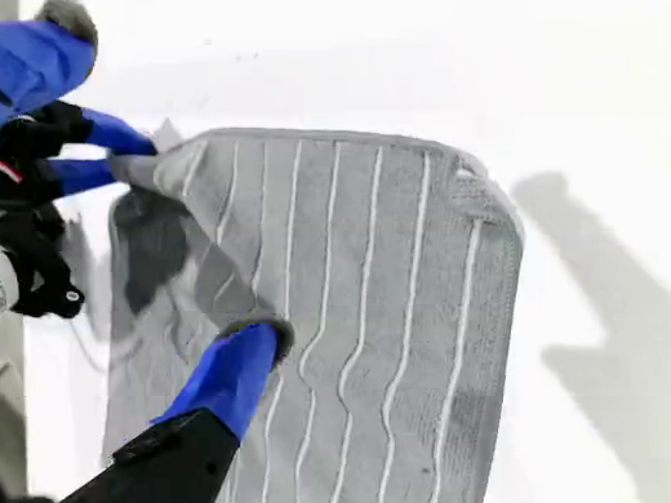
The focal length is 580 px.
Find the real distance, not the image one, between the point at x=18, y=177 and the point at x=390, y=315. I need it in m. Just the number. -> 0.187
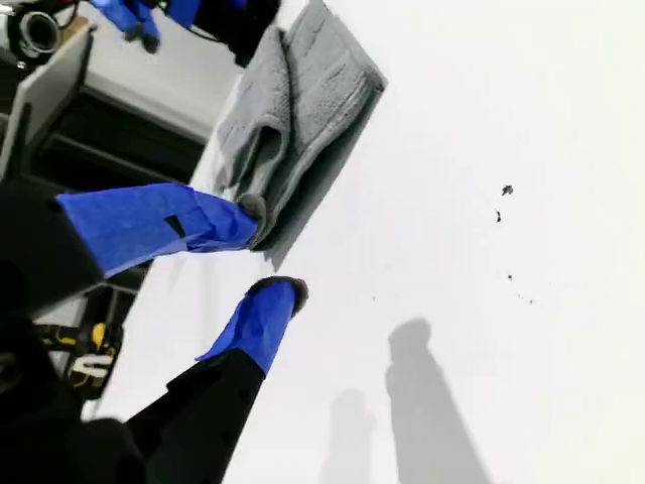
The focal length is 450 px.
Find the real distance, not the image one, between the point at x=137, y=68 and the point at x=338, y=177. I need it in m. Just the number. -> 1.349
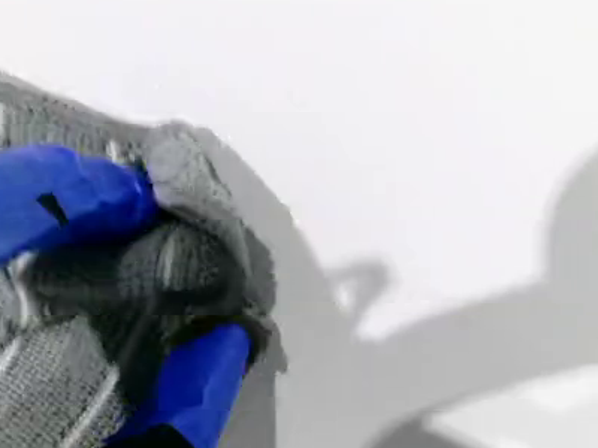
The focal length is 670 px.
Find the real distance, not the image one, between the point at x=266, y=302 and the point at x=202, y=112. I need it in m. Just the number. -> 0.046
